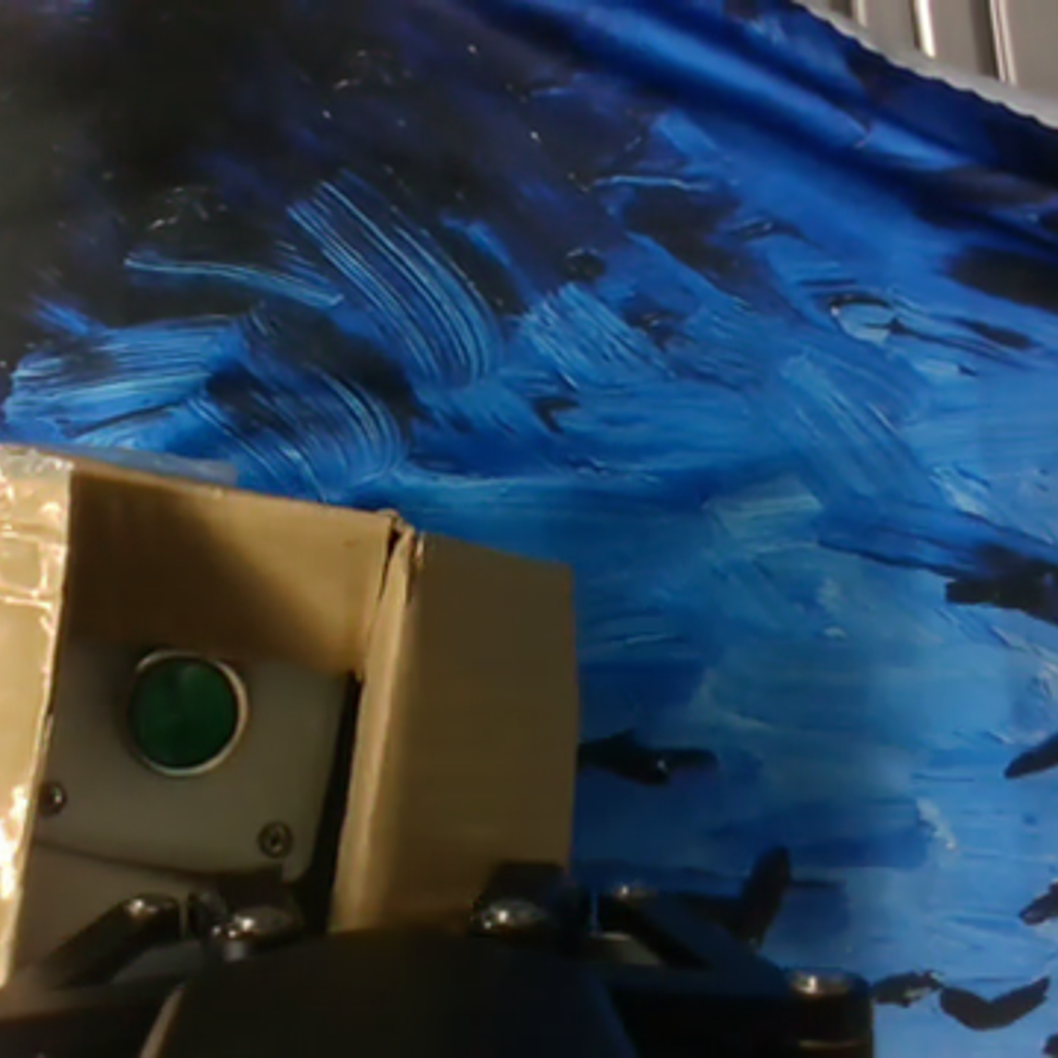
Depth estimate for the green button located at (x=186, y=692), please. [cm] 29 cm
